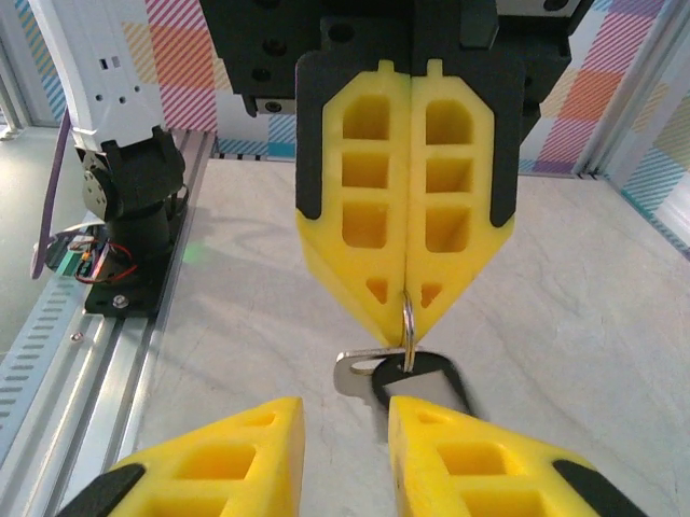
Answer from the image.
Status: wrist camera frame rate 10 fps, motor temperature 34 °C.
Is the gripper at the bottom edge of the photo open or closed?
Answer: The gripper at the bottom edge is open, with a gap between its two yellow fingers.
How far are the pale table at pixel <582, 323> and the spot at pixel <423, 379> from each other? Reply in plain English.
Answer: The 3D distance between the pale table at pixel <582, 323> and the spot at pixel <423, 379> comes to 47.5 cm.
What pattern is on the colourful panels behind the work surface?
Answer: The panels have a plaid-like pattern of coloured squares filled with stripes.
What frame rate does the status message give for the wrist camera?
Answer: The wrist camera frame rate is given as 10 fps.
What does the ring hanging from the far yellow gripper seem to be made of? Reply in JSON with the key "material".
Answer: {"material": "metal"}
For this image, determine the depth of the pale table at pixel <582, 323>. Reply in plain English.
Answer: Along the camera's viewing axis, the pale table at pixel <582, 323> is 49.0 cm out.
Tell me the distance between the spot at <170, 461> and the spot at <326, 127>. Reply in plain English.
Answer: The segment joining the spot at <170, 461> and the spot at <326, 127> has a length of 7.1 cm.
